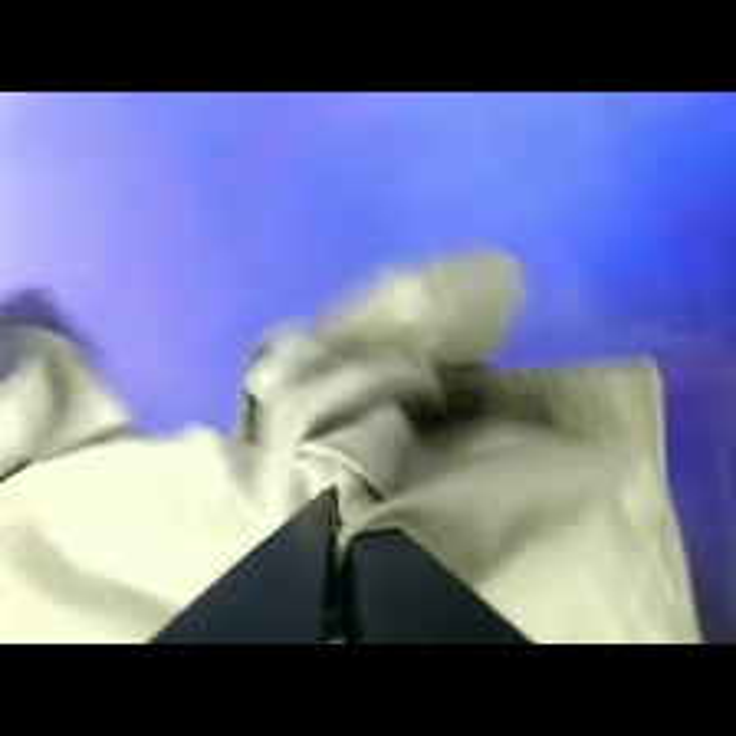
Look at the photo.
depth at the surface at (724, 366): 0.260 m
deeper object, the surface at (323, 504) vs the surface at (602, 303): The surface at (602, 303)
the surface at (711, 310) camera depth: 0.261 m
